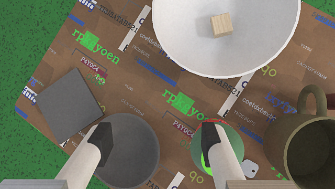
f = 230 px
From where the picture was taken, the mug near <305, 145> is about 317 mm away.
Along the camera's viewing axis, the block near <221, 25> is 324 mm out.
The spot at pixel <26, 68> lies at roughly 409 mm from the camera.
In camera coordinates, the spot at pixel <331, 3> has a depth of 324 mm.
The 3D distance between the tile near <68, 106> and the key near <248, 168> comes to 305 mm.
The camera is separated from the bowl near <130, 153> by 362 mm.
The tile near <68, 106> has a depth from the camera of 383 mm.
The depth of the key near <248, 168> is 330 mm.
